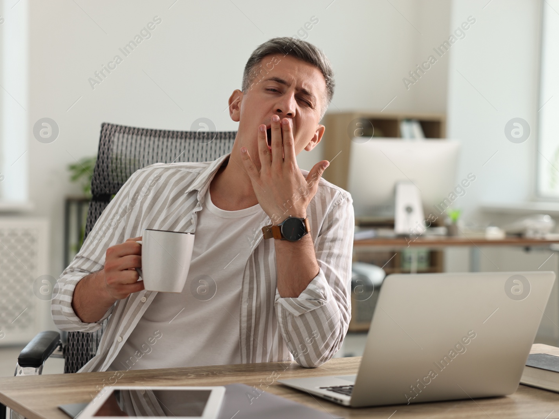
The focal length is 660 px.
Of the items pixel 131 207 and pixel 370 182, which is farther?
pixel 370 182

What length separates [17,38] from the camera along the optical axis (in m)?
3.90

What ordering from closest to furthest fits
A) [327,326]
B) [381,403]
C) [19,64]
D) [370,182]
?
[381,403] < [327,326] < [370,182] < [19,64]

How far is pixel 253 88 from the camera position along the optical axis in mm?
1323

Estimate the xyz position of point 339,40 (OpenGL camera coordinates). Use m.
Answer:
(0.44, 1.23, -4.81)

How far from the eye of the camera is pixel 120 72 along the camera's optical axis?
13.3 feet

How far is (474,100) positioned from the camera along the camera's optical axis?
494 cm

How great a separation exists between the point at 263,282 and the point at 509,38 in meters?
4.39

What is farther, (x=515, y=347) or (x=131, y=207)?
(x=131, y=207)

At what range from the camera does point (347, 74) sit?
192 inches

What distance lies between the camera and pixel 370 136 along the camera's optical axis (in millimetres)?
4802

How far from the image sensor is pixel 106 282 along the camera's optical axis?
1.05 metres

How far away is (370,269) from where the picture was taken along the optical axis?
12.7 feet

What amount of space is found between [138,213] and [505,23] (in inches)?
173

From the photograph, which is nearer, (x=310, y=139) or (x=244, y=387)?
(x=244, y=387)

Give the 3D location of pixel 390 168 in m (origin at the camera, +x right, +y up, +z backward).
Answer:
(0.54, 0.20, -3.21)

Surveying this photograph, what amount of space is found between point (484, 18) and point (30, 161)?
3.37 m

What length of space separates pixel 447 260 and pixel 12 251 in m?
2.99

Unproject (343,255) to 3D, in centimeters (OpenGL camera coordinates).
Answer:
(12, -9, -128)

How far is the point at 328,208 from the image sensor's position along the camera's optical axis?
1.32 metres

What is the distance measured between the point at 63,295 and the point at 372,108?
4037 millimetres

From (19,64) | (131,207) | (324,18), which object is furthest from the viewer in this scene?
(324,18)

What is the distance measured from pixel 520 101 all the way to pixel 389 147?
232 cm
